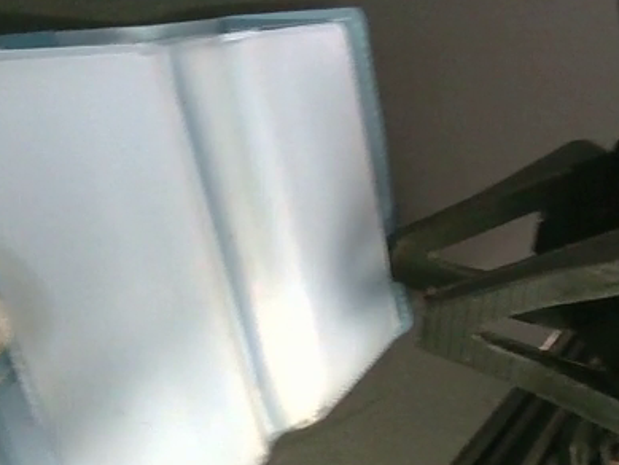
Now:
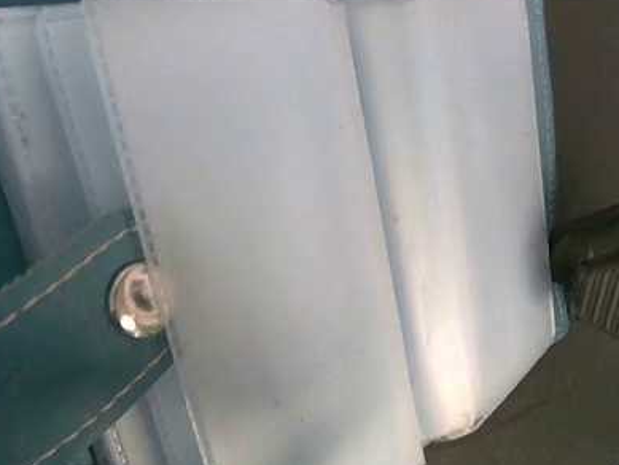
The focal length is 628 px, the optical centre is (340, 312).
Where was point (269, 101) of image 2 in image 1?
[100, 138]
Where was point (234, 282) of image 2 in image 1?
[73, 303]
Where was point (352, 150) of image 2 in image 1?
[183, 179]
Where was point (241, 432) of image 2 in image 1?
[86, 439]
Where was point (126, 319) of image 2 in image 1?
out of view
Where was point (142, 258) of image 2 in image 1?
out of view
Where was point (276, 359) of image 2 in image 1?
[117, 370]
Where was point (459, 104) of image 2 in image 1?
[286, 133]
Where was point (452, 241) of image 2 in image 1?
[286, 255]
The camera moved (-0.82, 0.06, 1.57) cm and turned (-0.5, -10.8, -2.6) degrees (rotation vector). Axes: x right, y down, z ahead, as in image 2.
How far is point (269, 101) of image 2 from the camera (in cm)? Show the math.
Match in image 1: (100, 138)
Lens distortion: small
Corrected for the turn = (100, 138) rotated by (0.5, 10.8, 2.6) degrees = (235, 133)
Parallax in x = 235 − 269 = -34 px
Pixels from centre = 235 − 340 = -105 px
Depth = (focal length × move right − pixels from centre × move ahead) / parallax = (628 × (-0.82) − (-105) × 1.57) / (-34) = (-514.96 − (-164.85)) / (-34) = -350.11 / (-34) = 10.3 cm
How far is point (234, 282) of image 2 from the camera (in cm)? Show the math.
Match in image 1: (73, 303)
Lens distortion: small
Corrected for the turn = (73, 303) rotated by (0.5, 10.8, 2.6) degrees = (205, 289)
Parallax in x = 205 − 234 = -29 px
Pixels from centre = 205 − 340 = -135 px
Depth = (focal length × move right − pixels from centre × move ahead) / parallax = (628 × (-0.82) − (-135) × 1.57) / (-29) = (-514.96 − (-211.95)) / (-29) = -303.01 / (-29) = 10.4 cm
